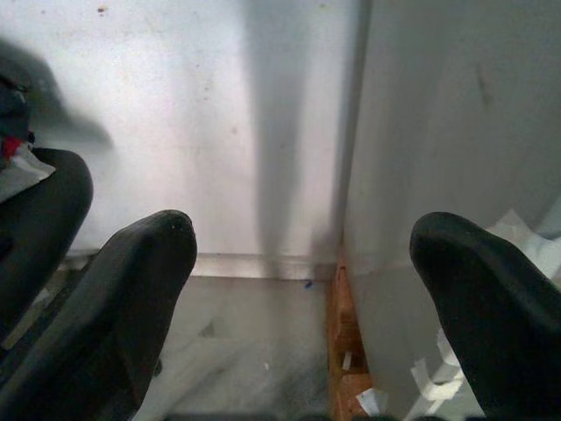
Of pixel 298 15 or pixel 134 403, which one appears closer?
pixel 134 403

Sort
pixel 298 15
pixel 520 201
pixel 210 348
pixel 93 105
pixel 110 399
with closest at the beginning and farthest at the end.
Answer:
pixel 110 399 < pixel 520 201 < pixel 298 15 < pixel 93 105 < pixel 210 348

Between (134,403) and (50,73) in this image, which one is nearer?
(134,403)

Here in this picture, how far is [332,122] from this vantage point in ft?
2.14

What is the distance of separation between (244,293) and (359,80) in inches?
24.06

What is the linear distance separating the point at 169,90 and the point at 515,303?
65.3 cm

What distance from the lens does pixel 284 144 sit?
27.15 inches

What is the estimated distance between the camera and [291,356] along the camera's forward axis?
831mm

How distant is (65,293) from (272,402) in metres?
0.81

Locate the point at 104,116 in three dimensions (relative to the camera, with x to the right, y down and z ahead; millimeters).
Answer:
(-331, -179, 665)

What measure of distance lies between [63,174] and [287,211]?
0.44 metres

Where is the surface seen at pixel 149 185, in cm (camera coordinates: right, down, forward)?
(-28.7, -5.6, 77.7)

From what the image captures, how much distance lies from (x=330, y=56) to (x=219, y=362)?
694 millimetres

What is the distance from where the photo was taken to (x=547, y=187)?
0.574ft

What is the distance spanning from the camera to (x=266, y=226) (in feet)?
2.77

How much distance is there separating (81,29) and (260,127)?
1.076 feet

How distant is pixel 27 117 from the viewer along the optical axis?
0.56m

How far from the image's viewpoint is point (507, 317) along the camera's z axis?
65 millimetres

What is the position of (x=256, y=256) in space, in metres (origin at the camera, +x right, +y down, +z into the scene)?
(-0.063, 0.118, 0.920)

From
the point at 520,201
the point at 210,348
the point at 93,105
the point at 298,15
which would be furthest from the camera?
the point at 210,348

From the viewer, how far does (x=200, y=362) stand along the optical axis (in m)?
0.83

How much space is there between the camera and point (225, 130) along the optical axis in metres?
0.67
